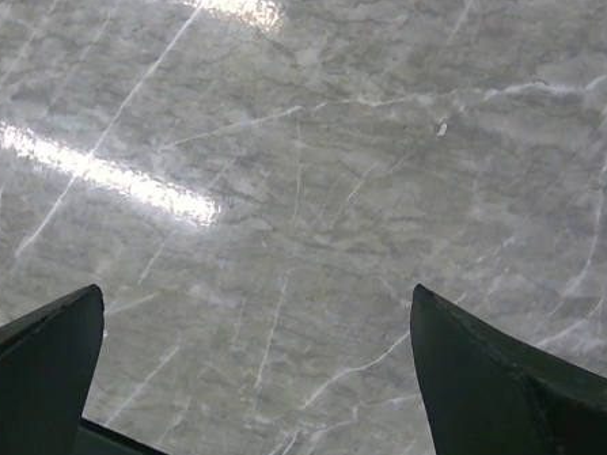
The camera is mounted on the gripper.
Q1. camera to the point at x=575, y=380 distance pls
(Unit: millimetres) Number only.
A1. 86

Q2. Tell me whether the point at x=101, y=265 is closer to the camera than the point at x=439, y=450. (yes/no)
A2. No

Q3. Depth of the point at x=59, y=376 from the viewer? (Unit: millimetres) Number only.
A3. 116

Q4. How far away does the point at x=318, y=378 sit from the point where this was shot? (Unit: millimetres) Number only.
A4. 355

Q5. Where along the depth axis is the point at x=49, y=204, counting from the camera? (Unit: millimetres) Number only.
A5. 353

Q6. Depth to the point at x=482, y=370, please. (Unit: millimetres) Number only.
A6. 98

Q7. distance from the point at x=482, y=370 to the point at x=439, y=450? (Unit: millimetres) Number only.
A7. 36

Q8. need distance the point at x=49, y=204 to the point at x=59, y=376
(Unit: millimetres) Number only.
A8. 270

